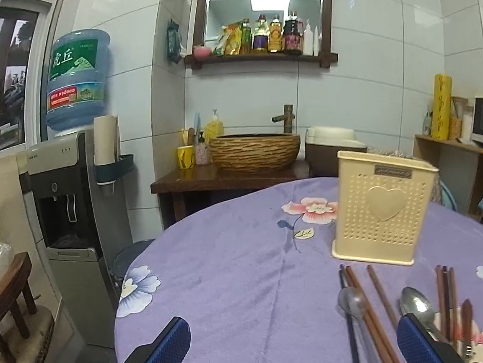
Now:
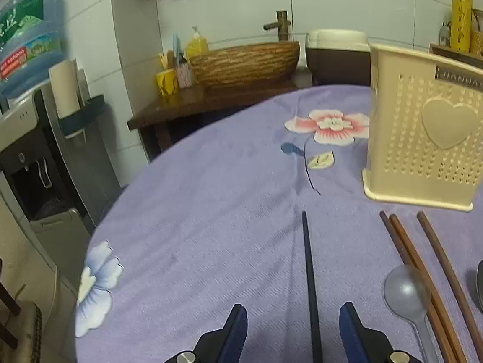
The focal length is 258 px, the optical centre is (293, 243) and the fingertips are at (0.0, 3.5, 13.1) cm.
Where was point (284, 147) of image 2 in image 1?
[280, 223]
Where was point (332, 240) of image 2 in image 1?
[305, 279]
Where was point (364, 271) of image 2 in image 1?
[323, 295]
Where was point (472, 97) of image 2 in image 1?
[401, 183]
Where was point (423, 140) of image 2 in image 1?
[369, 215]
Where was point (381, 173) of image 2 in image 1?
[342, 239]
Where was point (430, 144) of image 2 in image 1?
[374, 218]
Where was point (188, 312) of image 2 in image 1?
[208, 308]
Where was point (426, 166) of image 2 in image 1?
[373, 233]
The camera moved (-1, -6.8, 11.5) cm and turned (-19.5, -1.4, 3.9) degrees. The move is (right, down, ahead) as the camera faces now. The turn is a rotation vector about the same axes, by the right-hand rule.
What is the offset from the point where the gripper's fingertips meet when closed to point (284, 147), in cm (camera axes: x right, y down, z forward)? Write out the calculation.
In image 1: (280, 223)
Lens distortion: too large to triangulate
Depth ≈ 33.9 cm
Right of the camera ≈ -1.2 cm
Down from the camera ≈ -13.3 cm
From the fingertips = (right, down, depth) - fingertips = (-1.2, -13.3, 33.9) - (0.0, 3.5, 13.1) = (-1.2, -16.8, 20.8) cm
Would closing now pinch that exact spot? no
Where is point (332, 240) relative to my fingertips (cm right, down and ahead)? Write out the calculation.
In image 1: (305, 279)
Lens distortion: small
Corrected for the turn = (305, 279) rotated by (19.5, 1.4, -3.9) degrees = (311, 189)
Shift in y = 189 - 240 = -51 px
Pixels from centre = 189 - 243 = -54 px
Depth = (focal length * move down - pixels from centre * move ahead) / shift = (258 * (-6.8) - (-54) * 11.5) / (-51) = (-1754.4 - (-621)) / (-51) = -1133.4 / (-51) = 22.2 cm
Right of the camera = (x - centre x) * depth / focal length = (332 - 293) * 22.2 / 258 = 3.4 cm
Down from the camera = (y - centre y) * depth / focal length = (240 - 243) * 22.2 / 258 = -0.3 cm
From the fingertips = (right, down, depth) - fingertips = (3.4, -0.3, 22.2) - (0.0, 3.5, 13.1) = (3.4, -3.8, 9.1) cm
Would closing now pinch that exact spot? no
